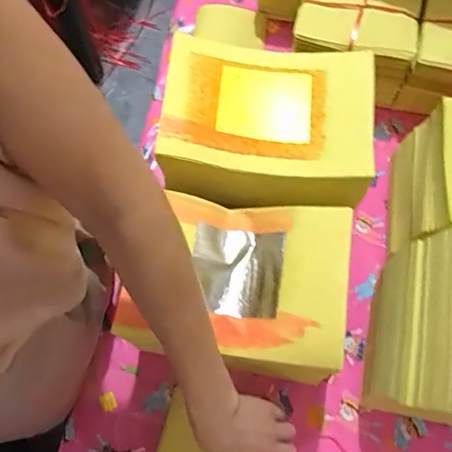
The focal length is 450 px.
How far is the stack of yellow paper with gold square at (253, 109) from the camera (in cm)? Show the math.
Edges: (160, 120), (374, 120)
Physical size ≈ 24.2 cm
Size in the image = 374 − 160 = 214 px
Distance from the camera = focal length × physical size / size in the image = 450 × 24.2 / 214 = 50.9 cm
